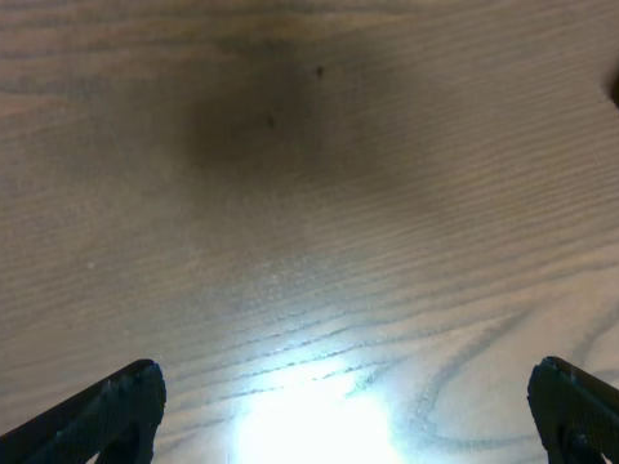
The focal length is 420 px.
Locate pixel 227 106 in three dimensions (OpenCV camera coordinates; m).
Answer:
(-0.042, -0.066, 0.224)

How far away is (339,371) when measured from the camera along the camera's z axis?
8.90 inches

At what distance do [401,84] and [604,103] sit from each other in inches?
4.95

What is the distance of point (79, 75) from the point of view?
0.724ft

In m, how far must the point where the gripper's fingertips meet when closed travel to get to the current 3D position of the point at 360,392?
0.14

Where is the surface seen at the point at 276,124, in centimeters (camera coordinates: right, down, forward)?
(-1.7, -5.7, 22.5)

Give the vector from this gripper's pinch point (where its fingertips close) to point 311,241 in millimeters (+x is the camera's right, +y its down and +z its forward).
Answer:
(-7, -29, 131)

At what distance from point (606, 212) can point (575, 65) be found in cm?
9.0

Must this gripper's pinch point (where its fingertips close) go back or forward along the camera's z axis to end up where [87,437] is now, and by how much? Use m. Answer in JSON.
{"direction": "back", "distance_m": 0.024}

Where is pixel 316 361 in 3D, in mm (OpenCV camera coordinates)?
(4, 70, 226)

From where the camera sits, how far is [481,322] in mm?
230

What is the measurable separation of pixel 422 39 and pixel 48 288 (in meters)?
0.24

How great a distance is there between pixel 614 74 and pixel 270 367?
0.868 feet

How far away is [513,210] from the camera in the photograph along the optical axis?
0.23m

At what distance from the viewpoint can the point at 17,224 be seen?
0.22 m

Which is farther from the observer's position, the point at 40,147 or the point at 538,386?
the point at 40,147

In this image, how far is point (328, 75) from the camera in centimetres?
22.7

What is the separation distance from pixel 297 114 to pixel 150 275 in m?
0.11

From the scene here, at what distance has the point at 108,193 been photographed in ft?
0.72

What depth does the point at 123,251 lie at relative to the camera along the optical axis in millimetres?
221

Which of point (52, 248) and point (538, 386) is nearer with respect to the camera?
point (538, 386)

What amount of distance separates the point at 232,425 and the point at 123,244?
11.0cm

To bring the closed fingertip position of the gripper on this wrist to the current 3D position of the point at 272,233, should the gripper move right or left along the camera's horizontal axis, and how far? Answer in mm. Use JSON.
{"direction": "left", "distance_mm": 27}

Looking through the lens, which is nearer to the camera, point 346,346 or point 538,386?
point 538,386

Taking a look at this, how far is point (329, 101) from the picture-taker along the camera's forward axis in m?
0.23
